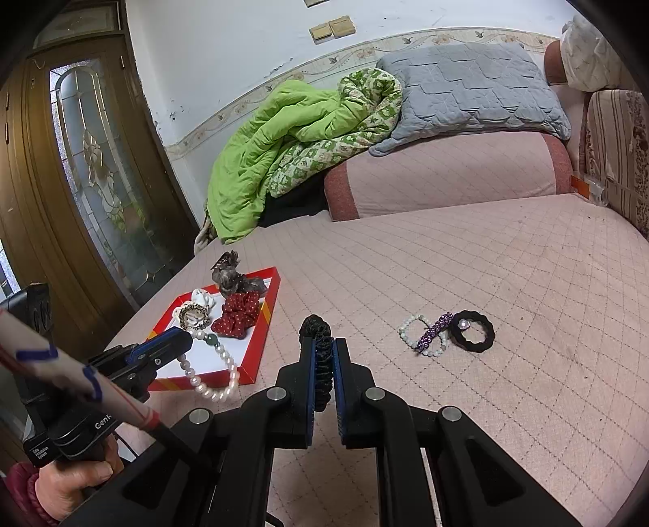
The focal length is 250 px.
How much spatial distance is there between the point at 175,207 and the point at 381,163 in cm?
109.0

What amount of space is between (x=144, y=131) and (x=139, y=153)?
0.468ft

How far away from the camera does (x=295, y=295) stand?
0.433 m

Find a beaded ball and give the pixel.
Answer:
(214, 393)

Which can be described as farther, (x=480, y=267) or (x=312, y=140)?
(x=312, y=140)

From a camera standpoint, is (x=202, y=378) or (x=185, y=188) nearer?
(x=202, y=378)

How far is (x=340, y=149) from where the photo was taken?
2.158 ft

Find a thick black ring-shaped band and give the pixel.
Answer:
(472,330)

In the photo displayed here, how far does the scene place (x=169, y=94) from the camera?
0.919 metres

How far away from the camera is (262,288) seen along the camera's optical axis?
0.436 metres

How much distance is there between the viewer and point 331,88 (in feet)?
2.460

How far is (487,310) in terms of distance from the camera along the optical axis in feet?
0.853

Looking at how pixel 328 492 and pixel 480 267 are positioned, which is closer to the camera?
pixel 328 492

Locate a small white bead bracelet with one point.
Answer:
[420,334]

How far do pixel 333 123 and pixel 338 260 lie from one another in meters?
0.446

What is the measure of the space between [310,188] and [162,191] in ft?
2.867

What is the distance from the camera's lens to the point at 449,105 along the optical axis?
48.7cm

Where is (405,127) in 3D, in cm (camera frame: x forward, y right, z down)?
(55.0, 22.9, -41.0)

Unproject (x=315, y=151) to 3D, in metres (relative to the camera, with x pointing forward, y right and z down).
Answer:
(0.688, -0.014, -0.391)

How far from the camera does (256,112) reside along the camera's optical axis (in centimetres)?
76.2
